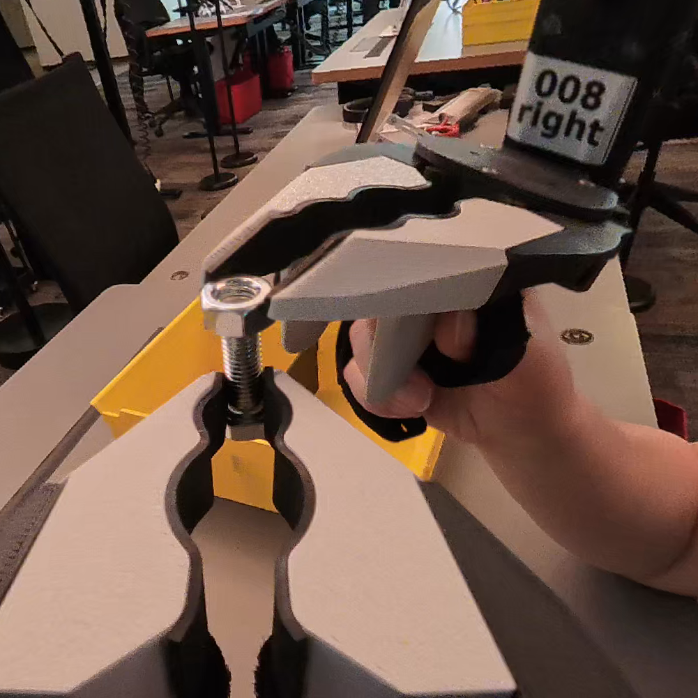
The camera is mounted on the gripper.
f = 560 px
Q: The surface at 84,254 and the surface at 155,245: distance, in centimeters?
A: Around 24.9 cm.
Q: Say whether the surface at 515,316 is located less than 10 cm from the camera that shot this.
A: No.
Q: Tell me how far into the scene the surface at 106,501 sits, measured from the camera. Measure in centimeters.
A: Around 8.3 cm.
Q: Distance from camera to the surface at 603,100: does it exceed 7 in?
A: Yes.
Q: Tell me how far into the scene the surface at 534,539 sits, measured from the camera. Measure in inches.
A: Around 18.6 in.
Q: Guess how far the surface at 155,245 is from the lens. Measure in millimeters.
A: Around 1263 mm.
